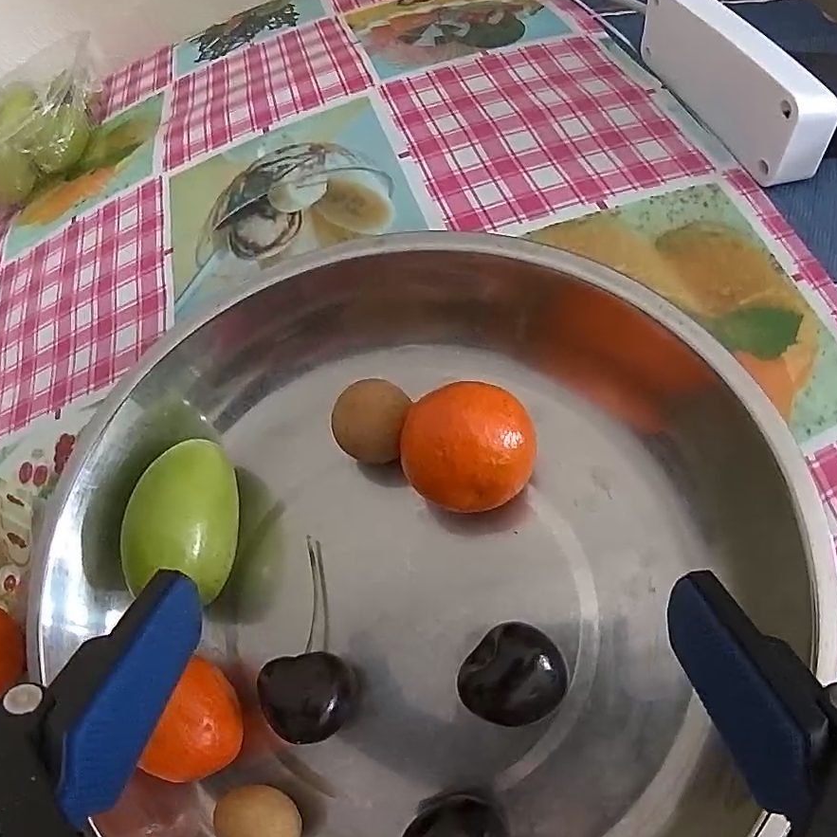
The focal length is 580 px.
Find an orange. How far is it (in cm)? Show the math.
Pixel: (467, 439)
Opposite edges: (400, 446), (536, 446)
Apparent span = 536 - 400 = 136 px
Physical span ~ 3.6 cm
Distance = focal length * physical span / apparent span = 580 * 3.6 / 136 = 15.4 cm
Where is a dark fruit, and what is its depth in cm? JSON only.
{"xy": [515, 679], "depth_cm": 13.1}
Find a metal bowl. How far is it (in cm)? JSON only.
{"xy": [672, 469], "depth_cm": 16.0}
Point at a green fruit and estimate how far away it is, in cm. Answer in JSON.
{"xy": [183, 507], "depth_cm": 15.5}
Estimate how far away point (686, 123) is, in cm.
22.9
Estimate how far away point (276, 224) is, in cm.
24.0
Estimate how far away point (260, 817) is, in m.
0.126
